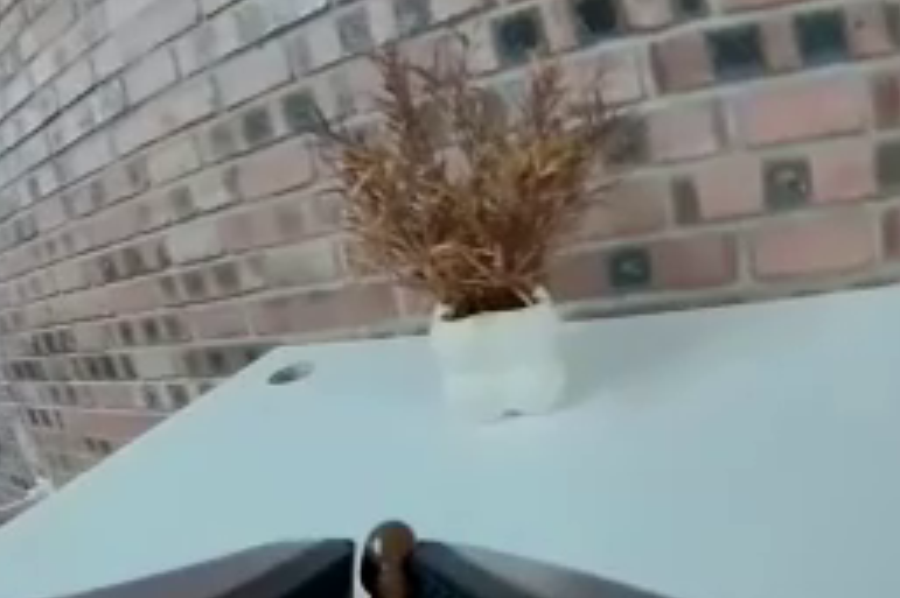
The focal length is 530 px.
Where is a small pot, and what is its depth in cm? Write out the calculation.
Pixel: (499, 358)
Endpoints: (439, 369), (560, 349)
Span in the image = √((560 − 439)² + (369 − 349)²) = 123 px
Physical span ≈ 8.5 cm
Distance from the camera = focal length × physical span / span in the image = 530 × 8.5 / 123 = 36.6 cm
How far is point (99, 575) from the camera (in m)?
0.29
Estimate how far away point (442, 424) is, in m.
0.39
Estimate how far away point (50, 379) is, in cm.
104.8
